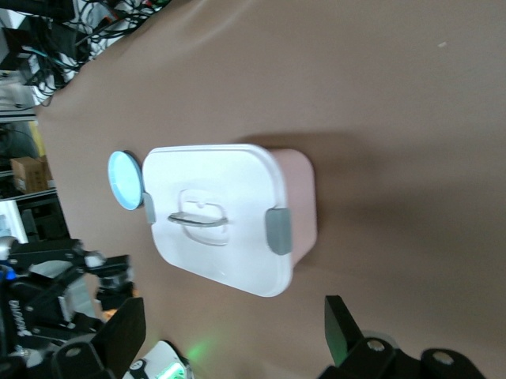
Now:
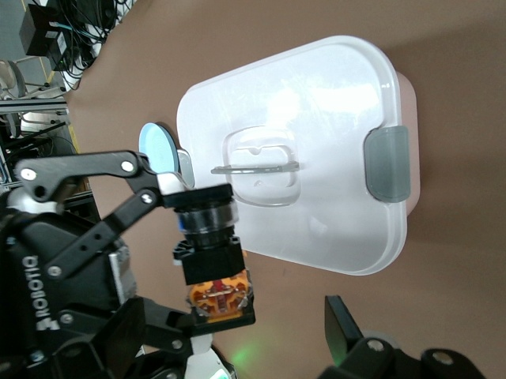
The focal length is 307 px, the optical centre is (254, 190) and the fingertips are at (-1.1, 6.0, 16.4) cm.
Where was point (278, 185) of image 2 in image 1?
[215, 232]
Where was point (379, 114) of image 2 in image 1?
[272, 200]
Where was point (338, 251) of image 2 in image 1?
[251, 281]
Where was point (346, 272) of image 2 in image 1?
[258, 294]
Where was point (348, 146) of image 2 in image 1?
[256, 216]
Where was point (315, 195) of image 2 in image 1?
[237, 243]
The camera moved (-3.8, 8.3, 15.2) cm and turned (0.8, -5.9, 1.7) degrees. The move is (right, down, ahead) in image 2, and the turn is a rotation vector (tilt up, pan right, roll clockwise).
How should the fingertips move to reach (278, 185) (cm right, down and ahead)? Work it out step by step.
Match in image 1: (215, 232)
Lens distortion: small
Corrected for the turn = (215, 232) rotated by (-0.8, 5.9, -1.7) degrees = (248, 237)
Parallax in y = 237 - 185 = 52 px
Pixels from centre = 237 - 190 = 47 px
Depth = (focal length * move down - pixels from centre * move ahead) / parallax = (307 * 8.3 - 47 * 15.2) / 52 = (2548.1 - 714.4) / 52 = 1833.7 / 52 = 35.3 cm
Right of the camera = (x - centre x) * depth / focal length = (278 - 254) * 35.3 / 307 = 2.8 cm
Down from the camera = (y - centre y) * depth / focal length = (185 - 190) * 35.3 / 307 = -0.6 cm
Offset = (right, down, depth) - fingertips = (2.8, -0.6, 35.3) - (-1.1, 6.0, 16.4) = (3.9, -6.6, 18.9) cm
Between the fingers? no
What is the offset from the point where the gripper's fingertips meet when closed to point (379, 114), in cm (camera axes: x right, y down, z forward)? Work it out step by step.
Match in image 1: (272, 200)
Lens distortion: small
Corrected for the turn = (272, 200) rotated by (-0.8, 5.9, -1.7) degrees = (304, 203)
Parallax in y = 203 - 114 = 89 px
Pixels from centre = 203 - 190 = 13 px
Depth = (focal length * move down - pixels from centre * move ahead) / parallax = (307 * 8.3 - 13 * 15.2) / 89 = (2548.1 - 197.6) / 89 = 2350.5 / 89 = 26.4 cm
Right of the camera = (x - centre x) * depth / focal length = (379 - 254) * 26.4 / 307 = 10.7 cm
Down from the camera = (y - centre y) * depth / focal length = (114 - 190) * 26.4 / 307 = -6.5 cm
Offset = (right, down, depth) - fingertips = (10.7, -6.5, 26.4) - (-1.1, 6.0, 16.4) = (11.8, -12.5, 10.0) cm
Between the fingers? no
